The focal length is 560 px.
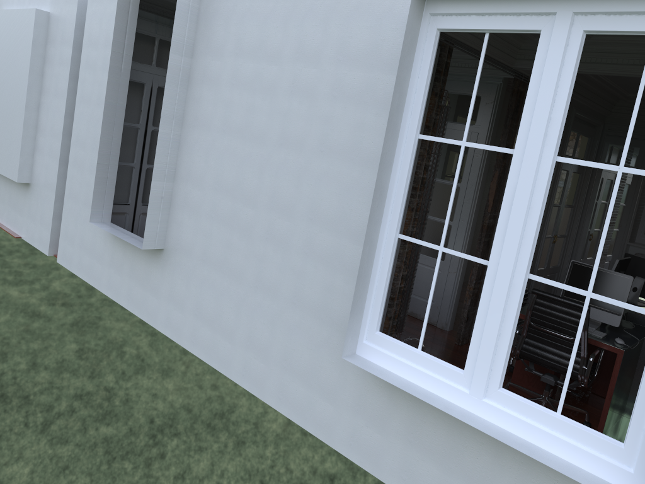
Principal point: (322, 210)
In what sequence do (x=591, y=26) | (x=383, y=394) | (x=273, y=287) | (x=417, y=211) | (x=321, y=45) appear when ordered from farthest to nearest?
(x=417, y=211), (x=273, y=287), (x=321, y=45), (x=383, y=394), (x=591, y=26)

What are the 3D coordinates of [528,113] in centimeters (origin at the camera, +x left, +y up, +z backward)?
(-95, 45, -256)

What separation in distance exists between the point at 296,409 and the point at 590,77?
186 inches

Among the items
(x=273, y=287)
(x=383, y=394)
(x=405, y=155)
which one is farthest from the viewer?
(x=273, y=287)

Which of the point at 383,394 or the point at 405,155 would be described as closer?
the point at 405,155

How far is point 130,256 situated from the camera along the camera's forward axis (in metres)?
5.09

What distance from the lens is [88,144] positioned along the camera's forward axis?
567cm

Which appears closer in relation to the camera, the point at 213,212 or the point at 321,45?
the point at 321,45

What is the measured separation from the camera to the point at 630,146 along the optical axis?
24.0 feet

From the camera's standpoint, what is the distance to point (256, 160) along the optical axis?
398 centimetres

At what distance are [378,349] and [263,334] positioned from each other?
1091 millimetres

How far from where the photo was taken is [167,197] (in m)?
4.64

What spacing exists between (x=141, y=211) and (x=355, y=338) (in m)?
3.96

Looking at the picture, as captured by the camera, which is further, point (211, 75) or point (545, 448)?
point (211, 75)

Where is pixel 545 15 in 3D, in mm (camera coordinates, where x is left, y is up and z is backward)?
(-1009, 883, -2521)

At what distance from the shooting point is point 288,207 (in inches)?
148

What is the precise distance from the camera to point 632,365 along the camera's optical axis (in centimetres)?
439

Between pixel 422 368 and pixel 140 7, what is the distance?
5.04 metres

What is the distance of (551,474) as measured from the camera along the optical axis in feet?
8.47

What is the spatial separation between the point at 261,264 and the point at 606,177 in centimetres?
648

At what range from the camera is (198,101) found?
445 centimetres

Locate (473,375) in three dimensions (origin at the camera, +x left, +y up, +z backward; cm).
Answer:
(-73, -80, -270)

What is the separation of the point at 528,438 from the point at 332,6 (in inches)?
105
